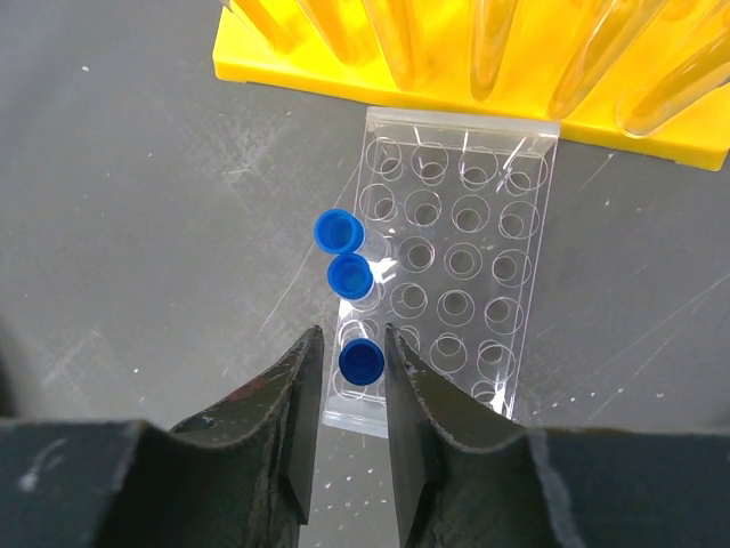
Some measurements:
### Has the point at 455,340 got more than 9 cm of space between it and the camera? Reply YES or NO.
YES.

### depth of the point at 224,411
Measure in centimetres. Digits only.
8.2

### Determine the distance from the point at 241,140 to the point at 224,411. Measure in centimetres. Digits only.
17.8

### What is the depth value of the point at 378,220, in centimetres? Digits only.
21.5

